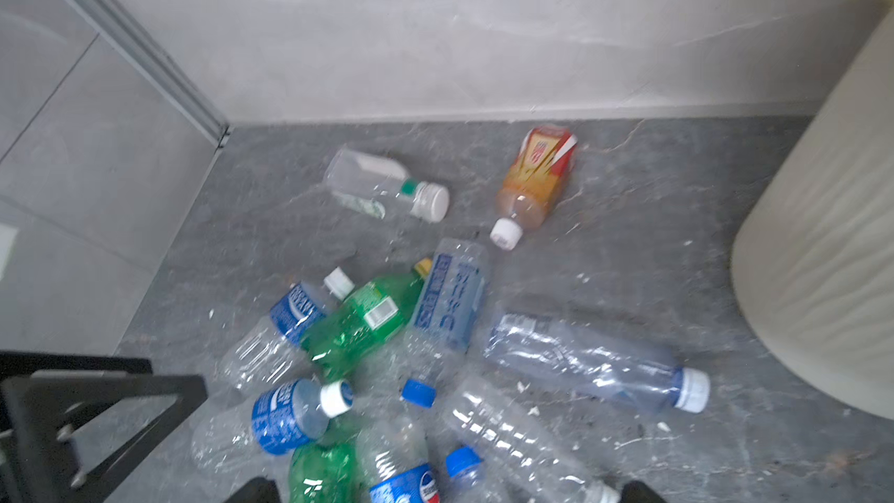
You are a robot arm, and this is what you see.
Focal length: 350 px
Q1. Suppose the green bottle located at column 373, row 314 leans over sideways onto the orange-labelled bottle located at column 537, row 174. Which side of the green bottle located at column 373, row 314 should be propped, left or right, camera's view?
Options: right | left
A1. right

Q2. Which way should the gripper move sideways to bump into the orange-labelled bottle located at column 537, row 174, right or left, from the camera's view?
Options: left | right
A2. right

